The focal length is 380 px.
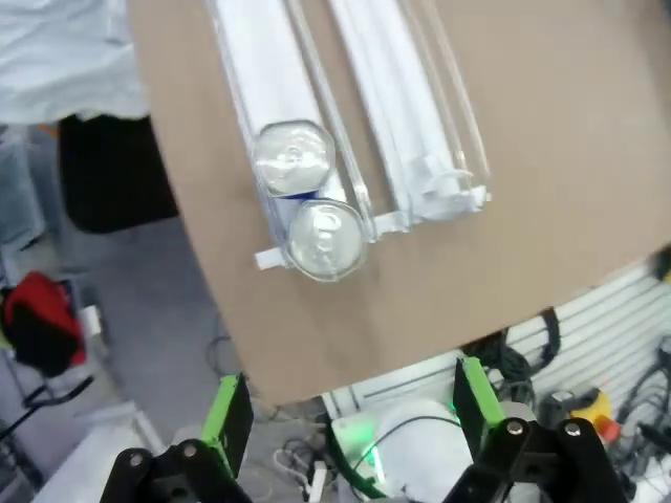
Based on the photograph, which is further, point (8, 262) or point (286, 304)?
point (8, 262)

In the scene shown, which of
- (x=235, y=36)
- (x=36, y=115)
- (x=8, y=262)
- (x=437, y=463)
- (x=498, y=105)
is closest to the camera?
(x=235, y=36)

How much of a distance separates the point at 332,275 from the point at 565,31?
43.3 cm

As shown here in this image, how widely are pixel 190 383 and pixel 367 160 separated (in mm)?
1271

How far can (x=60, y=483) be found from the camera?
0.925 meters

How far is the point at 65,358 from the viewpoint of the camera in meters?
1.071

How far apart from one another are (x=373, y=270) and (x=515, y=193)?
0.180 meters

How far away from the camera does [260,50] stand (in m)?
0.340

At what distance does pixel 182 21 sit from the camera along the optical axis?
13.06 inches

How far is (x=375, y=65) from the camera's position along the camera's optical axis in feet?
1.146

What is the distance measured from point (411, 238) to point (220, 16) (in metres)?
0.311

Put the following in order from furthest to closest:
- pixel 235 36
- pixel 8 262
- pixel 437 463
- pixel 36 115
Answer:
pixel 8 262 → pixel 36 115 → pixel 437 463 → pixel 235 36

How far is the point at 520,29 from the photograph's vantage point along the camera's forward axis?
35.6 cm

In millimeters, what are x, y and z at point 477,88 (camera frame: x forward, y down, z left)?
(365, -183, -153)

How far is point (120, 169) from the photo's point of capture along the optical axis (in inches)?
31.97

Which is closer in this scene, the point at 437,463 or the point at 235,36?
the point at 235,36

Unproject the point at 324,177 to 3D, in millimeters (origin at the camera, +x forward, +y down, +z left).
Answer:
(231, -49, 7)

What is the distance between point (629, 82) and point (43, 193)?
1728 mm

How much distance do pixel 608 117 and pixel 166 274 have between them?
132.7 centimetres

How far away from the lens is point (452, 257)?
390mm

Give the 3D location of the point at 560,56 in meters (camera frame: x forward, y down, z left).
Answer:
(0.363, -0.247, -0.275)

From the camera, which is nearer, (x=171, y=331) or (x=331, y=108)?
(x=331, y=108)

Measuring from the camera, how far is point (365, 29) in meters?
0.343
